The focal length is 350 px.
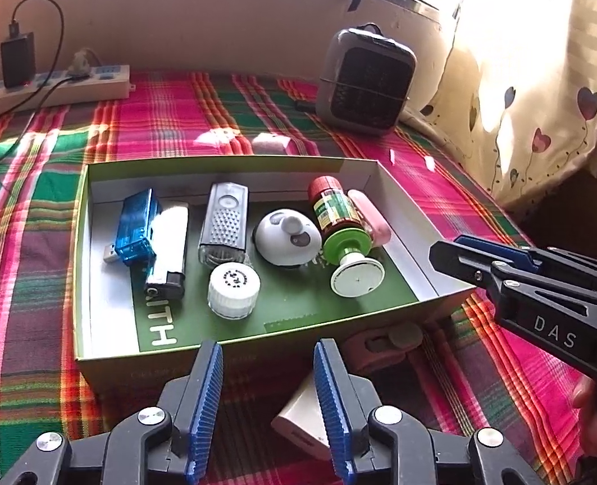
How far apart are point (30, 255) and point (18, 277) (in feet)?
0.060

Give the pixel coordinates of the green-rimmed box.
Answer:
(81, 271)

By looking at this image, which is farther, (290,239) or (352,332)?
(290,239)

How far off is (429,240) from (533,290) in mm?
142

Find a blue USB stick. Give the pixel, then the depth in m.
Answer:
[135,232], 0.187 m

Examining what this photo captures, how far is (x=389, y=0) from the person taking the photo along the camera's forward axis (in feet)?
1.626

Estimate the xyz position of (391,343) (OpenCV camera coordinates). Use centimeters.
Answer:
(5.2, 5.5, 18.2)

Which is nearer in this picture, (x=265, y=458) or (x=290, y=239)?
(x=265, y=458)

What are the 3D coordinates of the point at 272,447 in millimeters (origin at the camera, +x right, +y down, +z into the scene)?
(-10, 97, 143)

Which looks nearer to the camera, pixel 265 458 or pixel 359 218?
pixel 265 458

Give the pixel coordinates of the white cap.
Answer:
[234, 291]

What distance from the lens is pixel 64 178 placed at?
231 mm

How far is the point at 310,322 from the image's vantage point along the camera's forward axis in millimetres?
201

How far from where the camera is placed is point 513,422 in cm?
18.4

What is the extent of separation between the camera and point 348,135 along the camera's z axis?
0.429 metres

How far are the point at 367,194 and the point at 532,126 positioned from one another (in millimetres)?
477

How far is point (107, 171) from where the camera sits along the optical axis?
209mm

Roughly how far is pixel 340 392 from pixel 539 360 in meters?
0.255

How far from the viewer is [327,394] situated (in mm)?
92

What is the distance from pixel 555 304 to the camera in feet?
0.341
